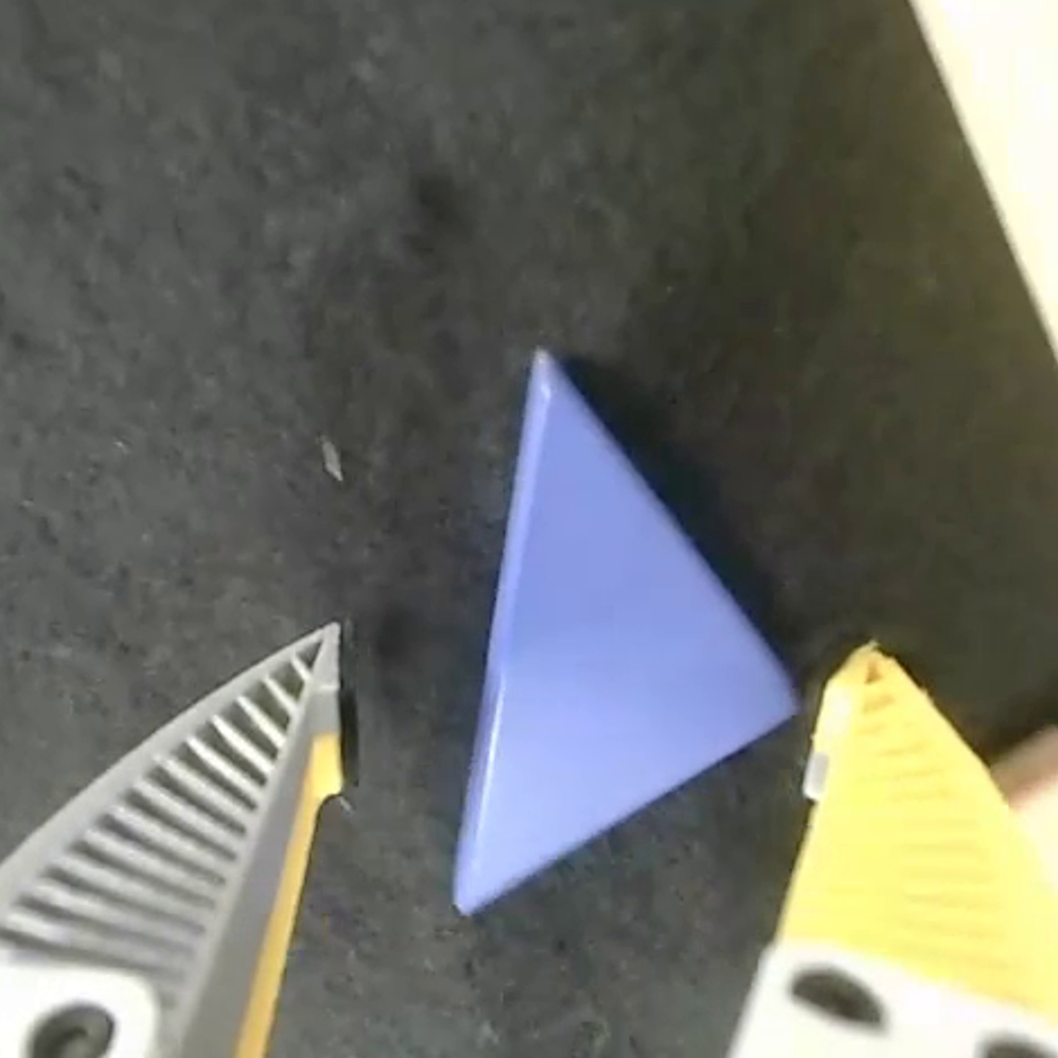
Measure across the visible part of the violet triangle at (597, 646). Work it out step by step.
Actual size ≈ 3.7 cm
Opposite edges: (491, 631), (794, 675)
Apparent size = sqrt((794 - 491)^2 + (675 - 631)^2) = 306 px
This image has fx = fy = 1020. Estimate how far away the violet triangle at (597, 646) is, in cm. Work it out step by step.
Depth = focal length * actual size / apparent size = 1020 * 3.7 / 306 = 12.3 cm
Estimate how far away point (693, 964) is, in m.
0.14
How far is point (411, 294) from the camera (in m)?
0.12
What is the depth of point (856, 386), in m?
0.11
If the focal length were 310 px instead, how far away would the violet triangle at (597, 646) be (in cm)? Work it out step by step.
Depth = focal length * actual size / apparent size = 310 * 3.7 / 306 = 3.7 cm
